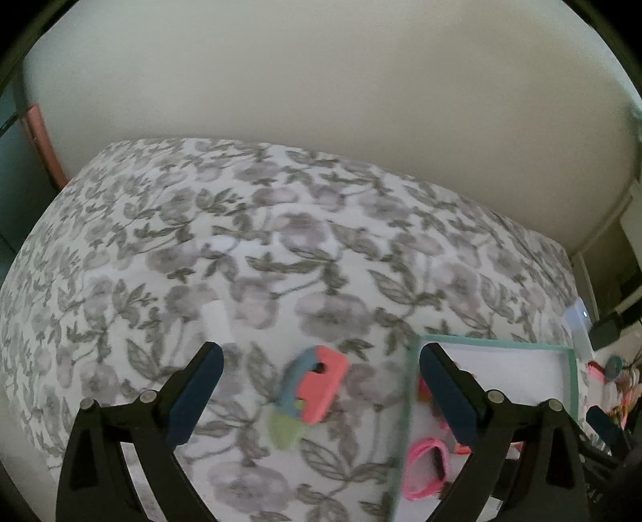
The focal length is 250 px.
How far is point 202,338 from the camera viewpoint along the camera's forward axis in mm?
227

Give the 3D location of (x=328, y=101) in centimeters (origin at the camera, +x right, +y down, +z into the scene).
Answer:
(1.5, -30.3, 35.1)

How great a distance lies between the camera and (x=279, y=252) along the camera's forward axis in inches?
11.30

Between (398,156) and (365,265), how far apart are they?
25.2 cm

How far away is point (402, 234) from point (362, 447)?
260 mm

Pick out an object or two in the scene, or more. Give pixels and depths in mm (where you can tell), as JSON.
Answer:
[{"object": "teal-rimmed white tray", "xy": [572, 386]}, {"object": "white tube", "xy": [217, 323], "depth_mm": 237}]

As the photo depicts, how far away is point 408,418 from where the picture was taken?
18.4 cm

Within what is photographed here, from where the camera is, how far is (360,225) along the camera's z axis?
317mm

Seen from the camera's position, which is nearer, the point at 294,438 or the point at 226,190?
the point at 294,438

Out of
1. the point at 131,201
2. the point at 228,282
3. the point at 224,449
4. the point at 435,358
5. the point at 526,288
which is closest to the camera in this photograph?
the point at 435,358

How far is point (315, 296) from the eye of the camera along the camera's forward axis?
26.1cm

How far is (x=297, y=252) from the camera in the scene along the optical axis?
0.289 metres

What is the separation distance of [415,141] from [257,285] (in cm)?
35.9

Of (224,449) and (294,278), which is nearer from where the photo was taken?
(224,449)

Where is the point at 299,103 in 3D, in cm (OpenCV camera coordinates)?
(-3.8, -31.1, 36.4)

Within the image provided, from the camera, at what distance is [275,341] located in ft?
0.766

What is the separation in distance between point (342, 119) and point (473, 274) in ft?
1.088

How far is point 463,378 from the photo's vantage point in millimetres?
76
